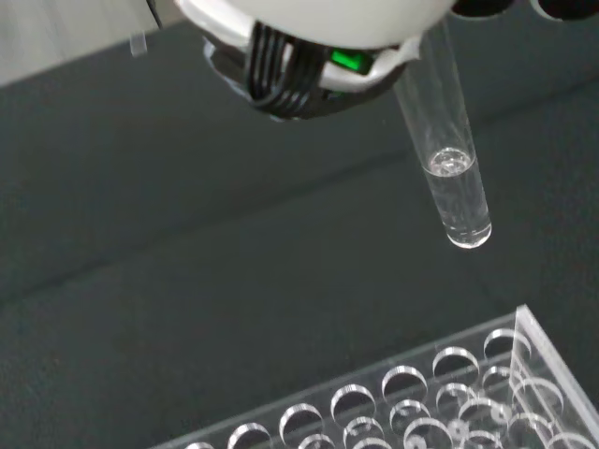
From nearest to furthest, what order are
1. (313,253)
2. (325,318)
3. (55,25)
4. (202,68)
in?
(325,318), (313,253), (202,68), (55,25)

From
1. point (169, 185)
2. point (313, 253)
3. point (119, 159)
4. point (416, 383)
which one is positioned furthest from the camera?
point (119, 159)

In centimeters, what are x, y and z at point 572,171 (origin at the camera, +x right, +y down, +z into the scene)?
(18.6, -3.7, 39.8)

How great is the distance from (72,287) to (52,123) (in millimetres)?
226

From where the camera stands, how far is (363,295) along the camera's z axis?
36.8cm

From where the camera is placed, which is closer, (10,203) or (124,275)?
(124,275)

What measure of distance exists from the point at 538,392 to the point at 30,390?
1.007ft

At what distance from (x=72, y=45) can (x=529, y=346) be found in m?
1.642

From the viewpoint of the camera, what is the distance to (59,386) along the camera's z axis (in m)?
0.372

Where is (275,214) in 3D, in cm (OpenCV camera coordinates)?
(-2.0, -0.8, 43.1)

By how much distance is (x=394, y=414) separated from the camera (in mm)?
295

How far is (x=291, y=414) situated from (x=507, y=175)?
237mm

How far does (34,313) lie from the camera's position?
0.417m

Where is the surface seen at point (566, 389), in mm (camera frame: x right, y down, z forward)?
(108, 68, 237)

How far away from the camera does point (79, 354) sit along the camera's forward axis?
38.5 centimetres

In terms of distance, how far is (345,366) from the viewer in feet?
1.110

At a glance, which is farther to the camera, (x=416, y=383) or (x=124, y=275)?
(x=124, y=275)

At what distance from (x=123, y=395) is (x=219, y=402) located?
0.211 feet

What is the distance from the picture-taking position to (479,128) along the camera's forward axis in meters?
0.444

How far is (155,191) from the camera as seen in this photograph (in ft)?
1.562

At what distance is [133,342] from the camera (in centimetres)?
38.2

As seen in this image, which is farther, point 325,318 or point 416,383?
point 325,318

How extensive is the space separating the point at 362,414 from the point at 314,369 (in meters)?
0.055
